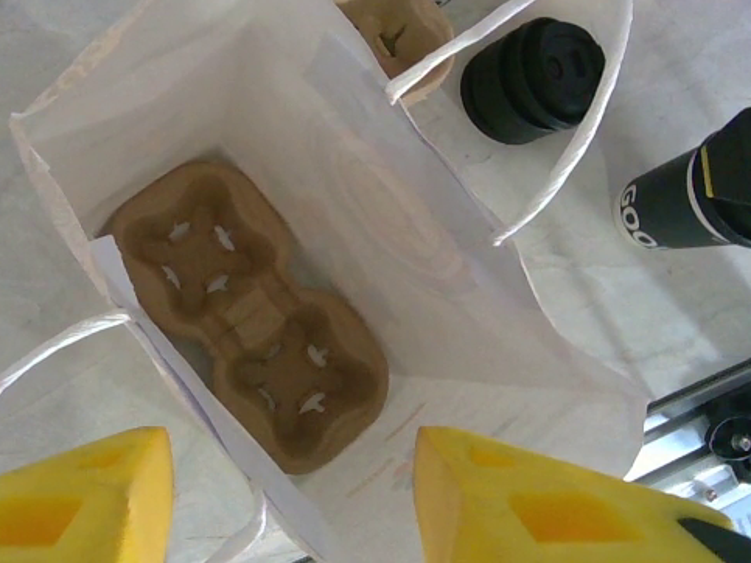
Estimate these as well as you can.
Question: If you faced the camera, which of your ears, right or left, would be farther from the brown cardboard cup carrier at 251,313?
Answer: left

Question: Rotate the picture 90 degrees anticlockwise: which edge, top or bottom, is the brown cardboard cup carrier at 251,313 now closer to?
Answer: bottom

